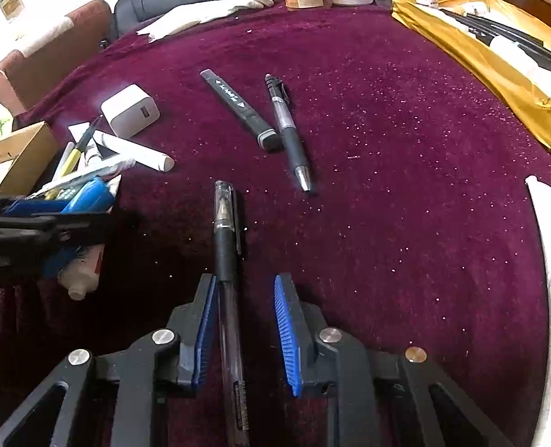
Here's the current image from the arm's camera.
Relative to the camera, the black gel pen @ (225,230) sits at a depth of 14.2 cm.
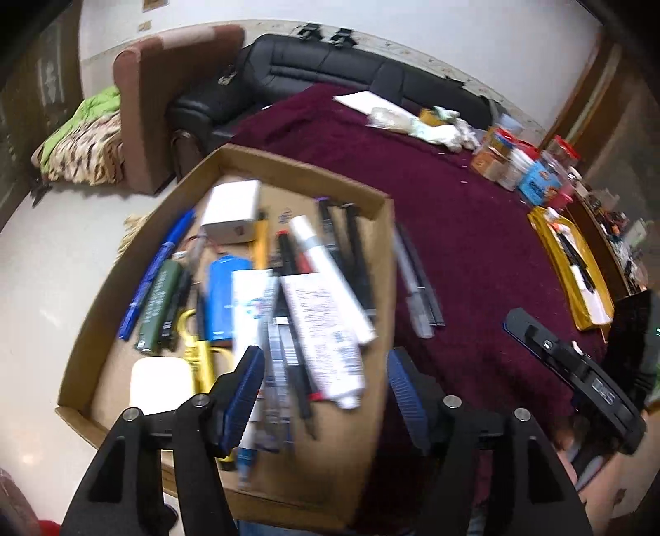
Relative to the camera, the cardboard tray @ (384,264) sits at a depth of 21.8 cm.
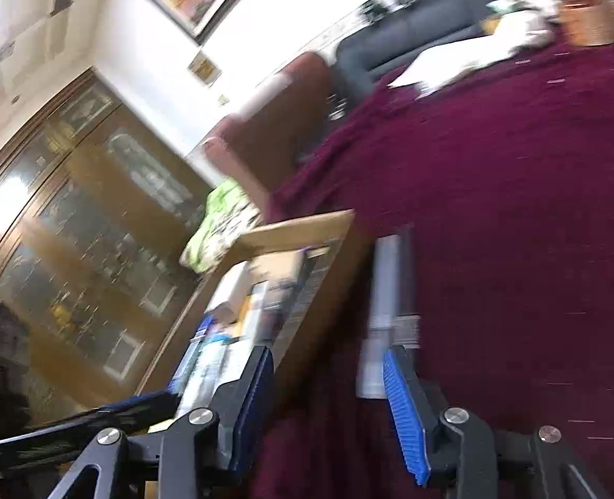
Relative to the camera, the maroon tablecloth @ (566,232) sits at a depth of 15.5 cm.
